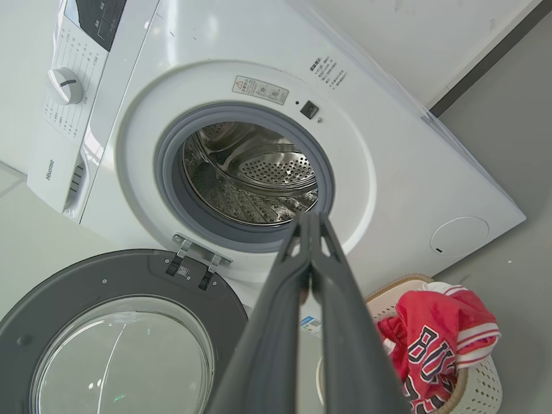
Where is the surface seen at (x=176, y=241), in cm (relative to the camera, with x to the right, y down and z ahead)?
(-22.1, 7.7, 65.9)

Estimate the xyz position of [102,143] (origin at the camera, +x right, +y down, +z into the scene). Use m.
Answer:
(-0.297, -0.110, 0.515)

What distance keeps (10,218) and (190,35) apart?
1.326 m

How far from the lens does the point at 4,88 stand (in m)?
1.135

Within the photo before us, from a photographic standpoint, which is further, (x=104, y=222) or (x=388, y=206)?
(x=104, y=222)

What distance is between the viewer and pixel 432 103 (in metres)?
0.947

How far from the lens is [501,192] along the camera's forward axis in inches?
18.22

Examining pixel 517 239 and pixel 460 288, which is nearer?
pixel 460 288

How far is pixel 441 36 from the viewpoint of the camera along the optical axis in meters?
0.819

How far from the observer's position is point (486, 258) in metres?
0.552

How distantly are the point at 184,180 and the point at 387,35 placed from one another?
76.0 cm

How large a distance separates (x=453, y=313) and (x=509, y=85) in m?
0.762

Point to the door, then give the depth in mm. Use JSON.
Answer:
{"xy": [107, 287], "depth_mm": 560}

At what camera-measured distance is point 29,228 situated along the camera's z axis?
4.124ft

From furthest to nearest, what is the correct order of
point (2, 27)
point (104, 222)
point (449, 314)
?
point (2, 27) → point (104, 222) → point (449, 314)

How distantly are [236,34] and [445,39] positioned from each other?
2.609ft

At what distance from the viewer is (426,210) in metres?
0.499

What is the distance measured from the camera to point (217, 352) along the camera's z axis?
60.2cm
